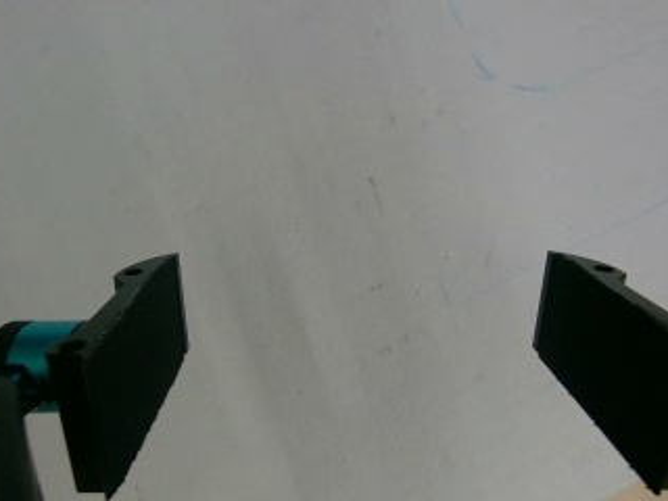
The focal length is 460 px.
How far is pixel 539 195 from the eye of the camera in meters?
0.213

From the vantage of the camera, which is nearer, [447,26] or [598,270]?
[598,270]

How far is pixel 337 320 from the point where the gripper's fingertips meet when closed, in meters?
0.085

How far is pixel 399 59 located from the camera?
0.642 feet

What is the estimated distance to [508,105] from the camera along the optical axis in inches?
8.17

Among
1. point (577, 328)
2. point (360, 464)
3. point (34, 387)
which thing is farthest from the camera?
point (360, 464)

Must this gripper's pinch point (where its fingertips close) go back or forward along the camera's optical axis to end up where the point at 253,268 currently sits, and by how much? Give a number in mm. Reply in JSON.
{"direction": "forward", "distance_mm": 73}

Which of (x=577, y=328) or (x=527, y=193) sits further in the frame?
(x=527, y=193)

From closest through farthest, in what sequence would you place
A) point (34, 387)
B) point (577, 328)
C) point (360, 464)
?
point (34, 387) → point (577, 328) → point (360, 464)

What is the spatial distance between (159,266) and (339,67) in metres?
0.132

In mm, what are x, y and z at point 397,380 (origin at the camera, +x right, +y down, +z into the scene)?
(28, 57, 201)

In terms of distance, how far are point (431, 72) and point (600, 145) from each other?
0.090 meters

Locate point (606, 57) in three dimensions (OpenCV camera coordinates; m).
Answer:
(0.127, -0.090, 0.217)

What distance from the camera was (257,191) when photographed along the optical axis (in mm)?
185

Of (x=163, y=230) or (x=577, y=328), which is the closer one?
(x=577, y=328)

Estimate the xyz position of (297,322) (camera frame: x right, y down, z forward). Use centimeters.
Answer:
(-1.6, 3.0, 19.0)

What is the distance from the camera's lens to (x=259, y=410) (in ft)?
0.618

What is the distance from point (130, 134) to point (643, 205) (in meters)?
0.237

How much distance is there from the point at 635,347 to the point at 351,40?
160mm

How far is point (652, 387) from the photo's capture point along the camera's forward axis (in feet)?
0.239

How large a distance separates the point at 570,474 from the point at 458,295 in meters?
0.106

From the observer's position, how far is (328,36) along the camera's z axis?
0.188 metres

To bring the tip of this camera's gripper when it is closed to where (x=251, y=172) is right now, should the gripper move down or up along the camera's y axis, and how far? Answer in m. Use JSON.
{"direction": "up", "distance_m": 0.038}

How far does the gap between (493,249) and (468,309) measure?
3.0 cm

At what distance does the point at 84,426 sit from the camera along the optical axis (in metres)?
0.061

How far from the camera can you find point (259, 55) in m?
0.183

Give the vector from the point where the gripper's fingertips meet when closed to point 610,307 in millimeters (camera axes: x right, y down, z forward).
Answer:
(46, 4, -30)
